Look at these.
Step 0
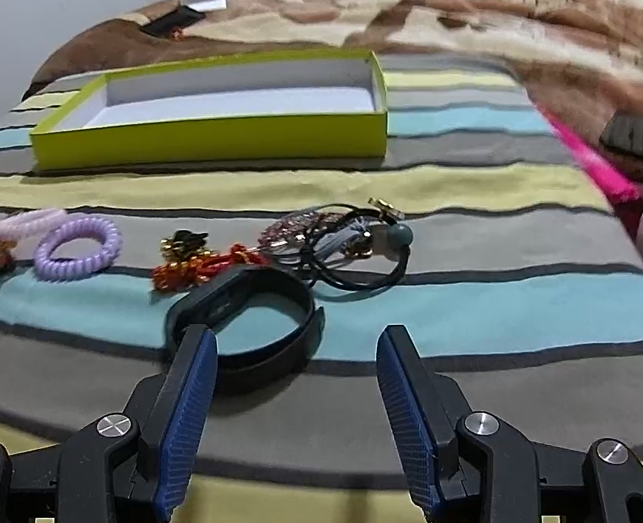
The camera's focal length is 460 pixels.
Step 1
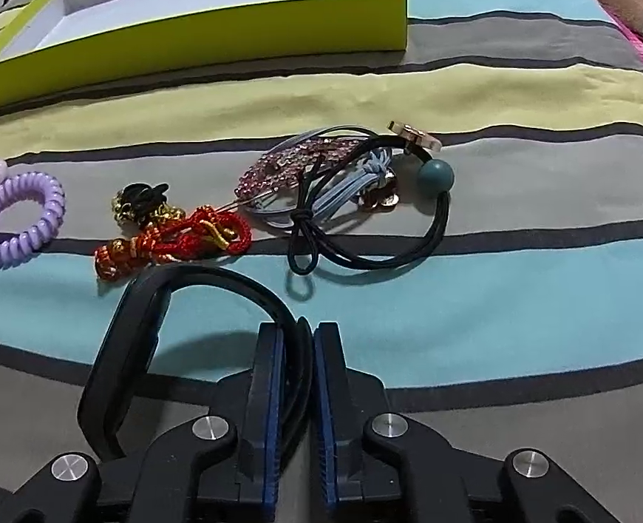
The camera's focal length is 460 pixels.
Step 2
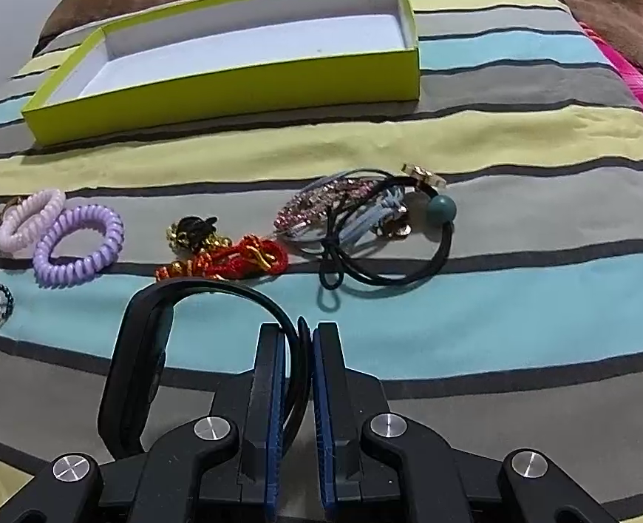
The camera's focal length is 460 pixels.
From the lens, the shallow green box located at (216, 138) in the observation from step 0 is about 11.7 in away.
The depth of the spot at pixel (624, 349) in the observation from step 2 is 5.4 in.
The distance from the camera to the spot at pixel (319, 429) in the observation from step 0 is 6.1 in.
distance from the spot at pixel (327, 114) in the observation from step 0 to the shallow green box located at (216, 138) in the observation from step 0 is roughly 3.1 in
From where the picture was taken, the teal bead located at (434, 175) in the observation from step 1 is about 5.9 in away.
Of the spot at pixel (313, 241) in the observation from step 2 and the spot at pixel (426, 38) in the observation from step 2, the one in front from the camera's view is the spot at pixel (313, 241) in the observation from step 2.
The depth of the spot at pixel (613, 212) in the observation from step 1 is 5.6 in.
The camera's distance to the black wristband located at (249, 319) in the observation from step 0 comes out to 7.8 in.
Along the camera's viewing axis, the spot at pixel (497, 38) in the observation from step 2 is 11.0 in out.
